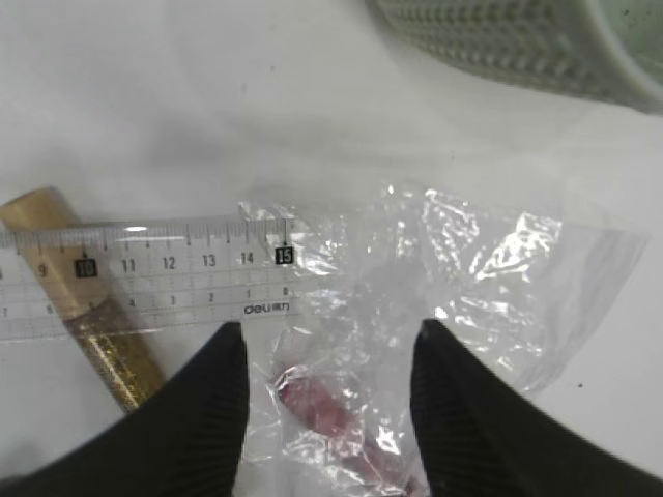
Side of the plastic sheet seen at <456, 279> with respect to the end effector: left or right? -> Right.
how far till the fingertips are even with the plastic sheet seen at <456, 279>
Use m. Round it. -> Approximately 0.06 meters.
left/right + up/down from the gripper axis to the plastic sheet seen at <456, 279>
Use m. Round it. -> 0.05 meters to the right, then 0.02 meters down.
